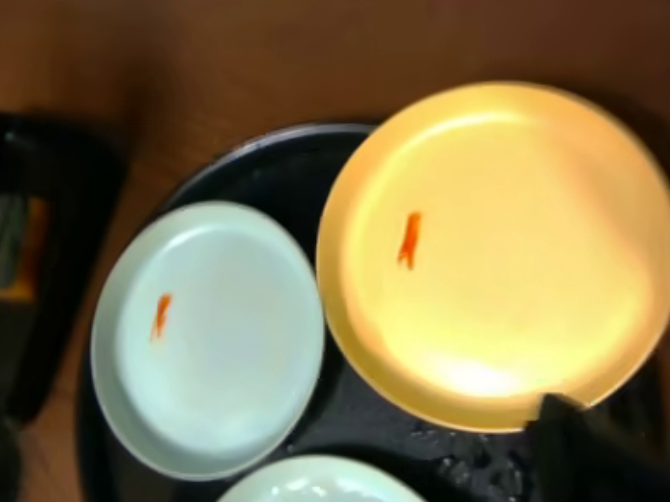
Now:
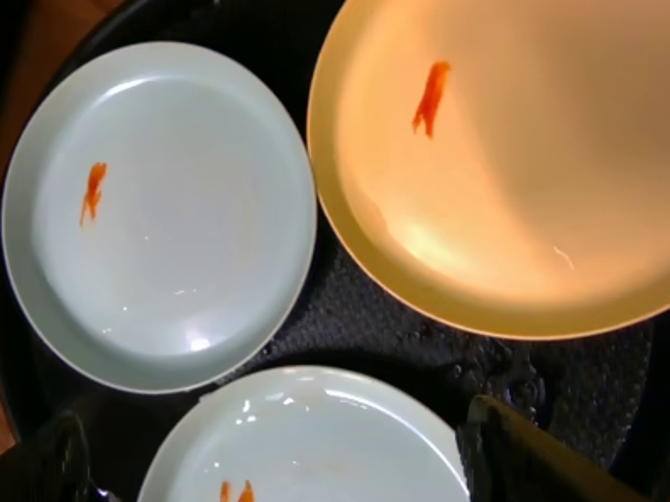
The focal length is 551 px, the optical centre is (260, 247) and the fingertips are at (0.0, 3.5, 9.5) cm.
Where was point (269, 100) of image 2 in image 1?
[291, 244]
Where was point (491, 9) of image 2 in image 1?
[448, 173]
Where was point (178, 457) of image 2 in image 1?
out of view
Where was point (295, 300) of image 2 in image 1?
[308, 400]
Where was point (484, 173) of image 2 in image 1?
[454, 296]
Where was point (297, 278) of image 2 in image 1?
[311, 383]
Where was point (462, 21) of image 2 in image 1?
[428, 182]
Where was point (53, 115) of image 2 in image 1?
[135, 257]
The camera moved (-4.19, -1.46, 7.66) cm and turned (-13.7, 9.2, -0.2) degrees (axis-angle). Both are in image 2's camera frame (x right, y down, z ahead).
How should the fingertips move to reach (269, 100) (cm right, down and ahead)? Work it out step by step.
Same point in image 1: (291, 244)
Lens distortion: small
Without the rotation = (291, 244) rotated by (13.7, -9.2, 0.2) degrees = (202, 109)
Disparity in x = 202 - 269 = -67 px
Pixels from centre = 202 - 260 = -58 px
Depth = (focal length · move right - pixels from centre · move ahead) / disparity = (551 · (-4.19) - (-58) · 7.66) / (-67) = (-2308.69 - (-444.28)) / (-67) = -1864.41 / (-67) = 27.8 cm
Right of the camera = (x - centre x) · depth / focal length = (269 - 260) · 27.8 / 551 = 0.5 cm
Down from the camera = (y - centre y) · depth / focal length = (100 - 247) · 27.8 / 551 = -7.4 cm
From the fingertips = (right, down, depth) - fingertips = (0.5, -7.4, 27.8) - (0.0, 3.5, 9.5) = (0.5, -10.9, 18.3) cm
Between the fingers? no
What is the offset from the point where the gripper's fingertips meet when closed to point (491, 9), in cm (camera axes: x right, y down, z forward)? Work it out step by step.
Same point in image 1: (448, 173)
Lens distortion: small
Without the rotation = (448, 173) rotated by (13.7, -9.2, 0.2) degrees = (362, 38)
Disparity in x = 362 - 491 = -129 px
Pixels from centre = 362 - 260 = 102 px
Depth = (focal length · move right - pixels from centre · move ahead) / disparity = (551 · (-4.19) - 102 · 7.66) / (-129) = (-2308.69 - 781.32) / (-129) = -3090.01 / (-129) = 24.0 cm
Right of the camera ≈ 10.2 cm
Down from the camera ≈ -10.5 cm
From the fingertips = (right, down, depth) - fingertips = (10.2, -10.5, 24.0) - (0.0, 3.5, 9.5) = (10.2, -14.0, 14.5) cm
Between the fingers? no
